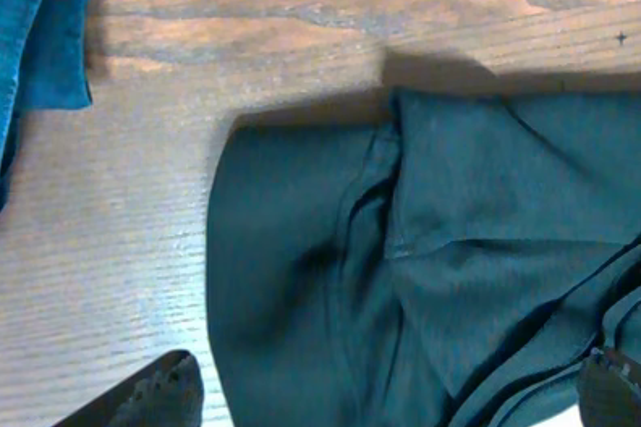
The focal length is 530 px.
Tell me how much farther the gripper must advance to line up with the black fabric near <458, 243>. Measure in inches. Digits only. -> 5.6
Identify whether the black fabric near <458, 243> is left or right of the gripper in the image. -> right
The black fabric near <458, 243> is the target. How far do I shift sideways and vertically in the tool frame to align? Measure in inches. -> 1.3 to the right, 2.4 down
